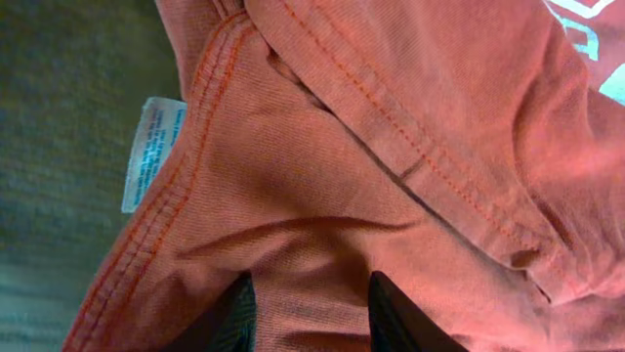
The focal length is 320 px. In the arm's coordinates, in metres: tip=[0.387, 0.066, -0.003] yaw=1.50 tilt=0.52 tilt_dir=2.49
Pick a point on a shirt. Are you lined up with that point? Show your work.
Shirt: at (392, 116)
Where the gripper would land: (309, 287)
Gap right in the picture ≈ 0.025 m
Gap up in the picture ≈ 0.053 m
Picture right, in the arm's axes = (cos(yaw), sin(yaw)) = (cos(1.50), sin(1.50)) = (0.071, 0.997)
Picture up, in the arm's axes = (-sin(yaw), cos(yaw)) = (-0.997, 0.071)
Move = gap right × picture right + gap up × picture up = 0.025 × (0.071, 0.997) + 0.053 × (-0.997, 0.071) = (-0.051, 0.029) m
New position = tip + move = (0.387, 0.066) + (-0.051, 0.029) = (0.336, 0.095) m
Length of the move = √((-0.051)² + 0.029²) = 0.059 m
Lined up (within 0.02 m)? 0.059 ≥ 0.02, so no
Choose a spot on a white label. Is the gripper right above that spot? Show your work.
White label: at (151, 152)
Where the gripper would land: (309, 287)
Gap right in the picture ≈ -0.044 m
Gap up in the picture ≈ 0.041 m
Picture right, in the arm's axes = (cos(yaw), sin(yaw)) = (cos(1.50), sin(1.50)) = (0.071, 0.997)
Picture up, in the arm's axes = (-sin(yaw), cos(yaw)) = (-0.997, 0.071)
Move = gap right × picture right + gap up × picture up = -0.044 × (0.071, 0.997) + 0.041 × (-0.997, 0.071) = (-0.044, -0.041) m
New position = tip + move = (0.387, 0.066) + (-0.044, -0.041) = (0.343, 0.025) m
Length of the move = √((-0.044)² + (-0.041)²) = 0.060 m
Lined up (within 0.02 m)? 0.060 ≥ 0.02, so no
